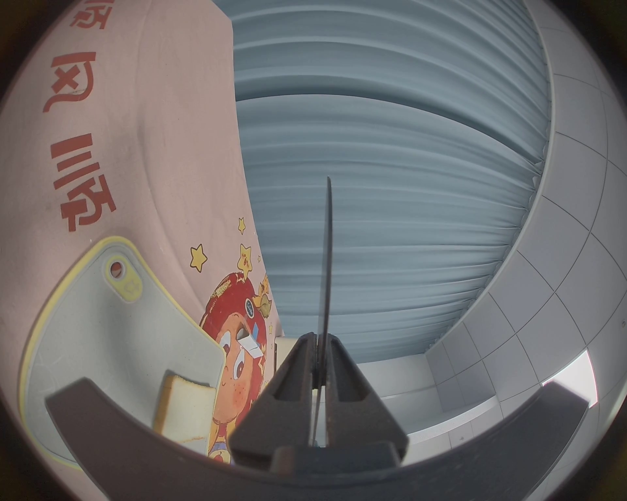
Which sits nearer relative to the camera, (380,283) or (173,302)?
(173,302)

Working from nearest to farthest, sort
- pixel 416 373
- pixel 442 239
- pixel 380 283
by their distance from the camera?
pixel 442 239
pixel 380 283
pixel 416 373

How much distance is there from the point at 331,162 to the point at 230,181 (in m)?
0.649

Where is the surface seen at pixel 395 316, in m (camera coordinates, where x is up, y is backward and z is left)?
(-0.698, -1.614, -0.870)

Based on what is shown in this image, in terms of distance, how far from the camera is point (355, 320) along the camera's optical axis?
5.321 ft

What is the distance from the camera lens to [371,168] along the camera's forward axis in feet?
2.675

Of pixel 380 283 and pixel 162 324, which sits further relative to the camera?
pixel 380 283

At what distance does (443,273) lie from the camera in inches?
49.97

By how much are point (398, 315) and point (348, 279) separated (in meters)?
0.851

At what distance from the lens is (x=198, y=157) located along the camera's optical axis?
188 millimetres

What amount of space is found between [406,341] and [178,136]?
9.213 feet

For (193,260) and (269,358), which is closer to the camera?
(193,260)

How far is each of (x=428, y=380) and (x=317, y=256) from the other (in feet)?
10.079

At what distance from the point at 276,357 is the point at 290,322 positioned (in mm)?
1127

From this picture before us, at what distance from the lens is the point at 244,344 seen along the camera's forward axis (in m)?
0.316

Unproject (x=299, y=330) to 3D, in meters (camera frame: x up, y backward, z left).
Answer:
(-0.874, -1.734, 0.148)

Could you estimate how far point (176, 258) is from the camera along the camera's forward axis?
0.163 m

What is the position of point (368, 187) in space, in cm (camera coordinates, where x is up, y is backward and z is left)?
(33.7, -84.9, -29.6)

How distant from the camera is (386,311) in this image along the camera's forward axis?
1543 millimetres

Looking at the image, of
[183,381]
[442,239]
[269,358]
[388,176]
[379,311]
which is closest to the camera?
[183,381]

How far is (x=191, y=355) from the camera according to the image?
16.4 centimetres

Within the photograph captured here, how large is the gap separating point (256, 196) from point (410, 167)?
2.861 ft

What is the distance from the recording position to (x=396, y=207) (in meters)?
0.942
